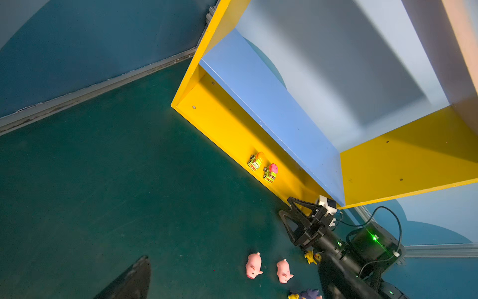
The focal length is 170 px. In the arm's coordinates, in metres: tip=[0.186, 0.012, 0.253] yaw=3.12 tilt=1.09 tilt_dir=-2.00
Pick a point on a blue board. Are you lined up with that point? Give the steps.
Blue board: pixel (231, 62)
Where the gripper would land if lowered straight down: (143, 257)
Offset right in the image ≈ 0.063 m
Offset up in the image ≈ 0.334 m
Image right, in the arm's axes = (cos(yaw), sin(yaw)) = (cos(3.12), sin(3.12)) = (-1.000, 0.022)
Image up, in the arm's axes = (-sin(yaw), cos(yaw)) = (-0.022, -1.000)
Move = offset right × image right + offset up × image up = 0.063 × (-1.000, 0.022) + 0.334 × (-0.022, -1.000) = (-0.070, -0.333) m
New position = tip + move = (0.186, 0.012) + (-0.070, -0.333) = (0.116, -0.321) m
Length of the move = √((-0.070)² + (-0.333)²) = 0.340 m
Lined up (within 0.02 m)? 0.340 ≥ 0.02, so no
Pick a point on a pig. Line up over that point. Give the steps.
Pig: pixel (254, 261)
Where the gripper would land if lowered straight down: (143, 257)
Offset right in the image ≈ 0.217 m
Offset up in the image ≈ -0.008 m
Image right, in the arm's axes = (cos(yaw), sin(yaw)) = (cos(3.12), sin(3.12)) = (-1.000, 0.022)
Image up, in the arm's axes = (-sin(yaw), cos(yaw)) = (-0.022, -1.000)
Move = offset right × image right + offset up × image up = 0.217 × (-1.000, 0.022) + (-0.008) × (-0.022, -1.000) = (-0.217, 0.013) m
New position = tip + move = (0.186, 0.012) + (-0.217, 0.013) = (-0.031, 0.025) m
Length of the move = √((-0.217)² + 0.013²) = 0.217 m
Lined up already (within 0.02 m)? 0.217 ≥ 0.02, so no
